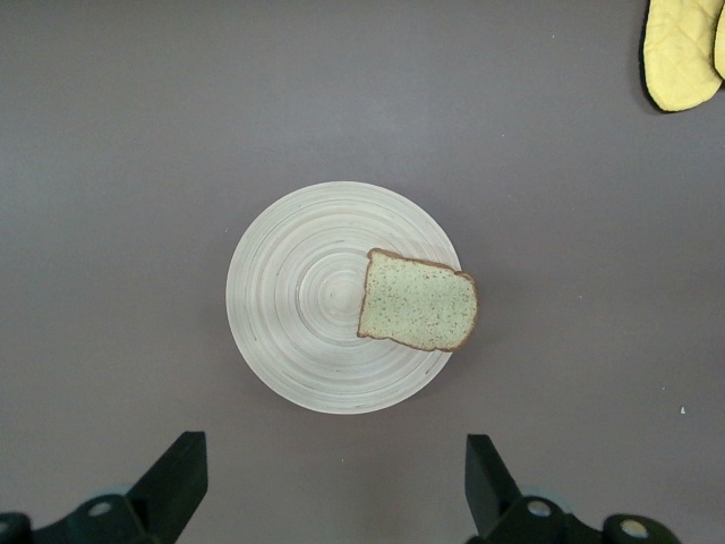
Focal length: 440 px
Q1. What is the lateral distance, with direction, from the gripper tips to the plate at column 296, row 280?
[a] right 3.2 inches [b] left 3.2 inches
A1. [b] left 3.2 inches

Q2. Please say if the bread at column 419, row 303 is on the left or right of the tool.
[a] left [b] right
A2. [b] right

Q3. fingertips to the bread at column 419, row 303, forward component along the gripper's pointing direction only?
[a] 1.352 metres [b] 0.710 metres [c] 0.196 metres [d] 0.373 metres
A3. [d] 0.373 metres

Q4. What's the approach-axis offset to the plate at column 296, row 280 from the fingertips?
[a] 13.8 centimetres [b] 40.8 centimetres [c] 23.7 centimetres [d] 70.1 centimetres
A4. [b] 40.8 centimetres

